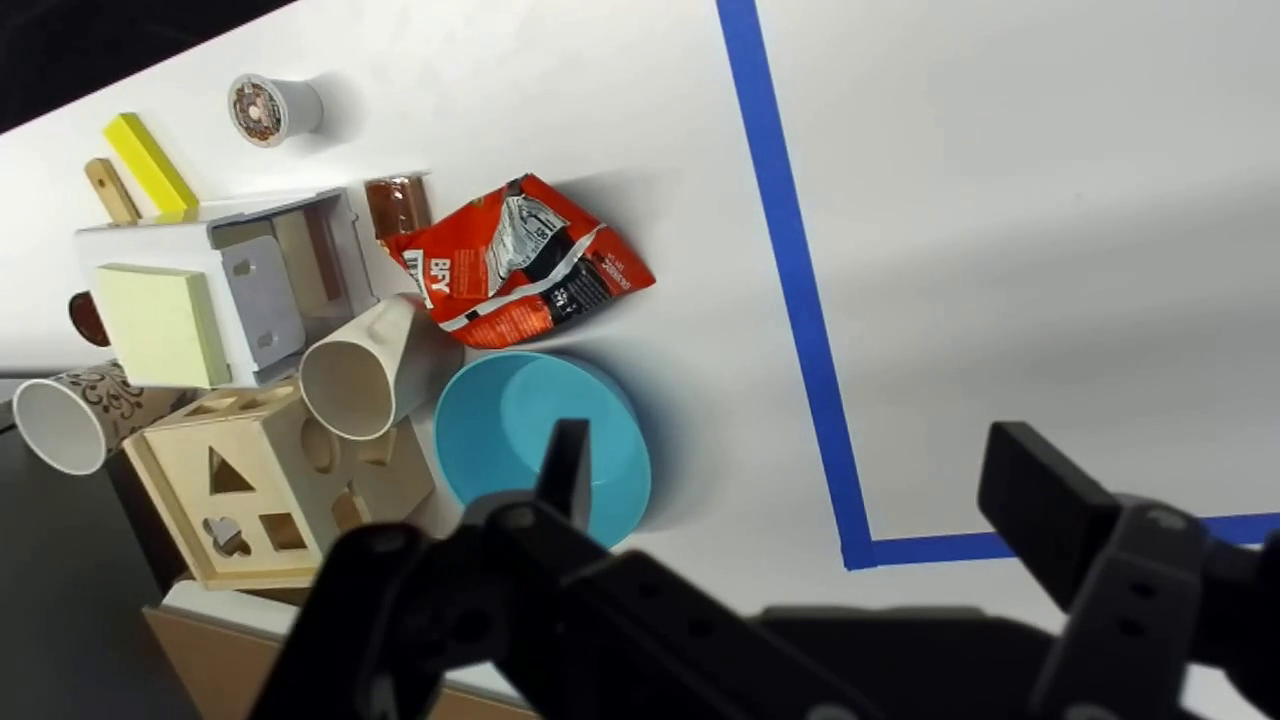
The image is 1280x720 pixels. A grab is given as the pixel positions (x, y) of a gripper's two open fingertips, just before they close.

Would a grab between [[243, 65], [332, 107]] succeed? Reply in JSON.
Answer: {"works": true}

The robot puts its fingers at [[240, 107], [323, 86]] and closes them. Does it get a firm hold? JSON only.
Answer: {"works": true}

